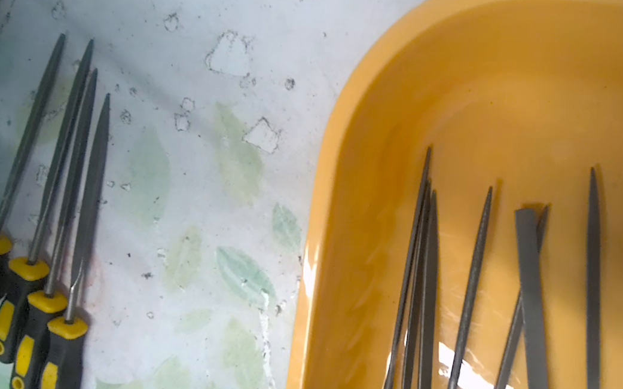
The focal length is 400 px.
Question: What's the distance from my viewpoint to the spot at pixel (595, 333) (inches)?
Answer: 5.3in

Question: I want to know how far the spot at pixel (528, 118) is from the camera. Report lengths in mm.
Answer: 141mm

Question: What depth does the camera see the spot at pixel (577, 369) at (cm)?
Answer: 14.0cm

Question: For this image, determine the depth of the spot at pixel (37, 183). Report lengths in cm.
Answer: 25.2cm

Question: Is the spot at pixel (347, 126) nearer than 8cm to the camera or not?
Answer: nope

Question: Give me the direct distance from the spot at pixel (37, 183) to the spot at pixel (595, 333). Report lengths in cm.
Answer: 28.4cm

